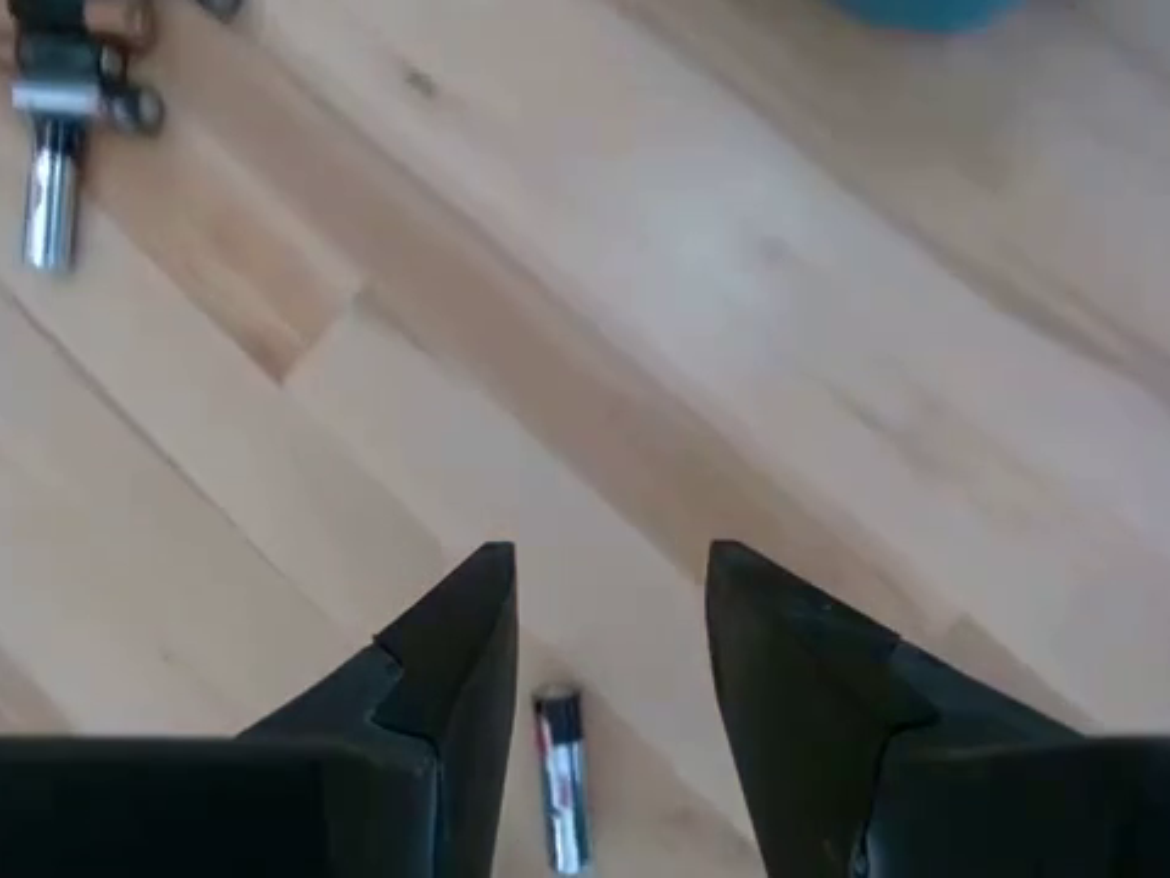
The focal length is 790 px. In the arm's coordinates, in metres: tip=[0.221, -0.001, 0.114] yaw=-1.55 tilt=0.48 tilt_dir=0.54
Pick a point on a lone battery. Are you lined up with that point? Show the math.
Lone battery: at (559, 769)
Spot straight below the gripper: (672, 534)
Offset right in the image: about -0.031 m
Offset up in the image: about -0.066 m
Image right, in the arm's axes = (cos(yaw), sin(yaw)) = (cos(-1.55), sin(-1.55)) = (0.021, -1.000)
Image up, in the arm's axes = (-sin(yaw), cos(yaw)) = (1.000, 0.021)
Move = offset right * image right + offset up * image up = -0.031 * (0.021, -1.000) + (-0.066) * (1.000, 0.021) = (-0.067, 0.030) m
Goal = tip + move = (0.221, -0.001) + (-0.067, 0.030) = (0.154, 0.029) m
Length of the move = sqrt((-0.067)^2 + 0.030^2) = 0.073 m
Lined up (within 0.02 m)? 0.073 >= 0.02, so no
